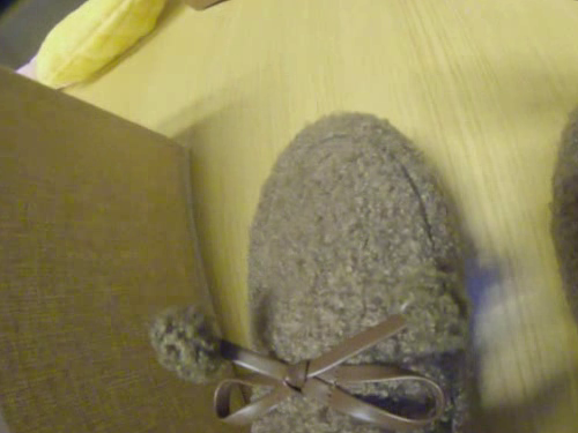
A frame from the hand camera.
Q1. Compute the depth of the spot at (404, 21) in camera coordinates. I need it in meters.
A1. 0.219 meters

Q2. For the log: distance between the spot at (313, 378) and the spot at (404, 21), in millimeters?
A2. 244 millimeters

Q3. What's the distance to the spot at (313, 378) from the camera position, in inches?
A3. 3.9 inches

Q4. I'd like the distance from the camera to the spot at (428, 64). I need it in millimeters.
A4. 198 millimeters

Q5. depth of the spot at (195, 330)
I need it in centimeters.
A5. 10.5 centimeters

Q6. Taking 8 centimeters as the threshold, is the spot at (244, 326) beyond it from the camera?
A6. yes

